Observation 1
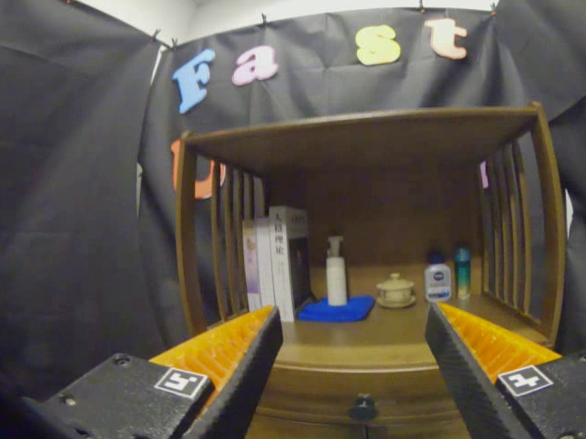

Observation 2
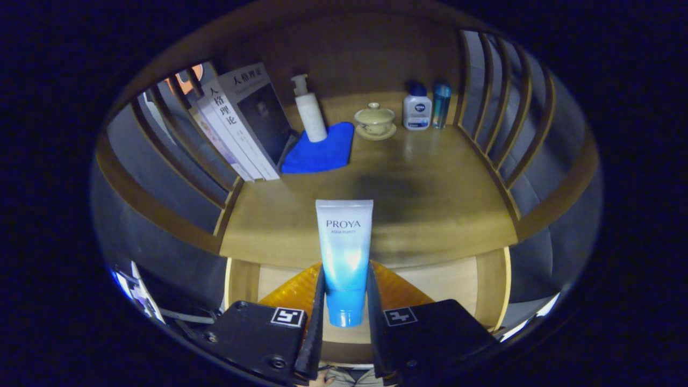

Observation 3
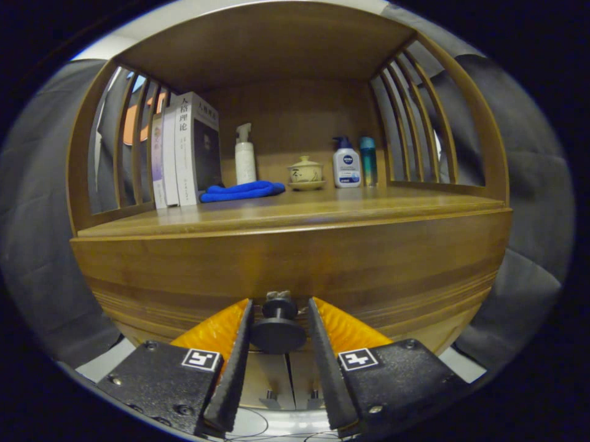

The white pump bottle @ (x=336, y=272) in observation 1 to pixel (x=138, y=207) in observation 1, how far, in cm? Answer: about 94.7 cm
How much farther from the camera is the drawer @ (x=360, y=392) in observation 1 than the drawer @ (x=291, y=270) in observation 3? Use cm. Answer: 19.8 cm
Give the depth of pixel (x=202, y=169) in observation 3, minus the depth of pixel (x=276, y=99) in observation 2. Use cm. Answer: 5.7 cm
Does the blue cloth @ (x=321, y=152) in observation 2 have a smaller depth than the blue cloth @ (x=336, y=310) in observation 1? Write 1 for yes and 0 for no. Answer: 1
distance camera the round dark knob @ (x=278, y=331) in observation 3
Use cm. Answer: about 10.7 cm
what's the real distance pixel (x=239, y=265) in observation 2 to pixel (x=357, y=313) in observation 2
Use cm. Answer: about 27.0 cm
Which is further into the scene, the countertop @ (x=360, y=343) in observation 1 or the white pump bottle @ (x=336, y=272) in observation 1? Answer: the white pump bottle
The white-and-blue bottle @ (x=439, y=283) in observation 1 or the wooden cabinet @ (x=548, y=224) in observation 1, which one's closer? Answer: the wooden cabinet
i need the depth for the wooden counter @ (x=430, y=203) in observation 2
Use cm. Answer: about 24.2 cm
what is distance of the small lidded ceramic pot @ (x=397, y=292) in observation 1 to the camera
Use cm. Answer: about 58.7 cm
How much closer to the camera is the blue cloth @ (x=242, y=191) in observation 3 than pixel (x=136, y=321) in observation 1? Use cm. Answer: 71.6 cm
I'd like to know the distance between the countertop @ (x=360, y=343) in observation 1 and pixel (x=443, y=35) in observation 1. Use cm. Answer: about 130.0 cm
